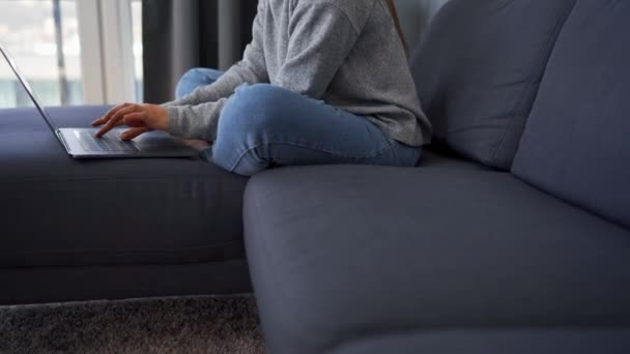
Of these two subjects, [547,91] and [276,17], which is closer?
[547,91]

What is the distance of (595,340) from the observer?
0.46m

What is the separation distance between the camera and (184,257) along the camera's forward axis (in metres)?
0.98

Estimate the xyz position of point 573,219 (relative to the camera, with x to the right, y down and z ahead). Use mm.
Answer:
(348, 58, 736)

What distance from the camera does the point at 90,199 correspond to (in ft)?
3.06

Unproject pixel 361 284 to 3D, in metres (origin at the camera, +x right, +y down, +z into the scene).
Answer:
(0.04, 0.10, 0.51)

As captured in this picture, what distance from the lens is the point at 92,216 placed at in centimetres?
94

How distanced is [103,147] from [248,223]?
1.19 feet

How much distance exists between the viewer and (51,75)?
2.64m

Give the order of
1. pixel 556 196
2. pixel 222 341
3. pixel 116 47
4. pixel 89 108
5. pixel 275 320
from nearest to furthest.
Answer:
pixel 275 320 → pixel 556 196 → pixel 222 341 → pixel 89 108 → pixel 116 47

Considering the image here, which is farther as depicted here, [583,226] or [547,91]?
[547,91]

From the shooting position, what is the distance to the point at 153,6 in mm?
2268

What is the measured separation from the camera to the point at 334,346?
1.50 feet

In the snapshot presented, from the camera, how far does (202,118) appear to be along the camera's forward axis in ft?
3.55

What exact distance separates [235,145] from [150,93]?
1532 mm

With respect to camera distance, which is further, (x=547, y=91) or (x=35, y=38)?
(x=35, y=38)

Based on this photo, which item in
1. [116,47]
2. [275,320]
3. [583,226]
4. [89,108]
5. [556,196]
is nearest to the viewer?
[275,320]

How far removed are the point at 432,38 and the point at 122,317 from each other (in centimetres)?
102

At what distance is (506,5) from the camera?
3.86ft

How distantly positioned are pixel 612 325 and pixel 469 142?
25.8 inches

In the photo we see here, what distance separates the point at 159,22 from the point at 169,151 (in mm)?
1424

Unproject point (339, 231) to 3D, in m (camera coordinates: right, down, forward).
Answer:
(0.03, 0.06, 0.63)

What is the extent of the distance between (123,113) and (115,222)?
0.23m
